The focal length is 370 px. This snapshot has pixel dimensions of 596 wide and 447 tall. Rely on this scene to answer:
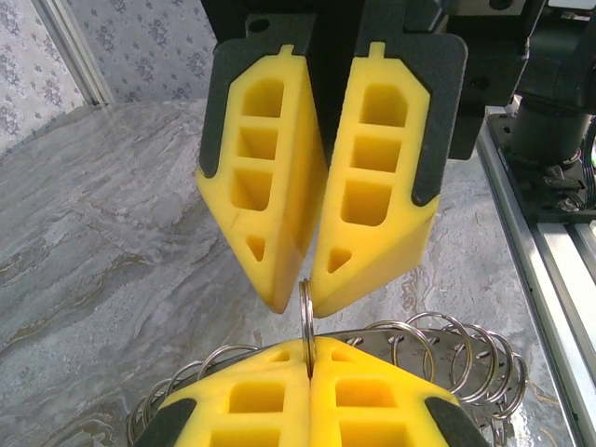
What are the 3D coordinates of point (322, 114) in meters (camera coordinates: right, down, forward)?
(0.007, -0.036, 0.118)

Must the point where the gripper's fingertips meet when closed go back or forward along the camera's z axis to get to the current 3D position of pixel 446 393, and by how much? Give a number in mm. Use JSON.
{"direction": "back", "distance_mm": 28}

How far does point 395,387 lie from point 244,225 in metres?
0.049

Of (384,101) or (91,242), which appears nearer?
(384,101)

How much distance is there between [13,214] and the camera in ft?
1.481

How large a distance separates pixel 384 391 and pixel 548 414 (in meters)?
0.209

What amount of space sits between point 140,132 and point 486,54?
1.907 feet

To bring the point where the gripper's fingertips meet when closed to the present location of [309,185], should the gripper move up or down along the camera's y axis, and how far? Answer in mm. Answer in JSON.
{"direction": "up", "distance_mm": 47}

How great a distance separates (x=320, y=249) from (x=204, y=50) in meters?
0.714

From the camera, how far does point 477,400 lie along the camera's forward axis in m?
0.198

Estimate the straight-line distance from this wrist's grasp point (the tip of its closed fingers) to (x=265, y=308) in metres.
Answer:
0.209

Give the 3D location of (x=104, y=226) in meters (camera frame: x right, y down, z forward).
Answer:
(-0.222, 0.003, 0.408)

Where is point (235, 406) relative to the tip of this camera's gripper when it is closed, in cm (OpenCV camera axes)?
(-1.4, 0.0, -2.3)

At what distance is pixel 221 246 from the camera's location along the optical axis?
14.13 inches

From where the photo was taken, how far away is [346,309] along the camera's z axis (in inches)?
11.25

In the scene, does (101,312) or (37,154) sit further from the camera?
(37,154)

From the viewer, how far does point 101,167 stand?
51.5 centimetres

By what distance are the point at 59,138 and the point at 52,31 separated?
24.3 cm

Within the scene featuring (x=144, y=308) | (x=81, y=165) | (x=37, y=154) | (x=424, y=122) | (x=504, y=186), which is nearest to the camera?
(x=424, y=122)

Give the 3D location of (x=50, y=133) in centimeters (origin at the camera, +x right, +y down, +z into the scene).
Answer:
(-44.0, -15.8, 63.1)

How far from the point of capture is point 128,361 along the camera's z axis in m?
0.276

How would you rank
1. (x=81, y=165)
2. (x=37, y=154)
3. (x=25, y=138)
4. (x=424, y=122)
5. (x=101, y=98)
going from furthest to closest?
(x=101, y=98)
(x=25, y=138)
(x=37, y=154)
(x=81, y=165)
(x=424, y=122)

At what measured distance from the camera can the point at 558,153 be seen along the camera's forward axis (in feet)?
1.174

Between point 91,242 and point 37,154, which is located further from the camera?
point 37,154

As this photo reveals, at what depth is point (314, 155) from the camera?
113 millimetres

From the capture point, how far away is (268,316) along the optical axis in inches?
11.45

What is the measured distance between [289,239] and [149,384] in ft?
0.736
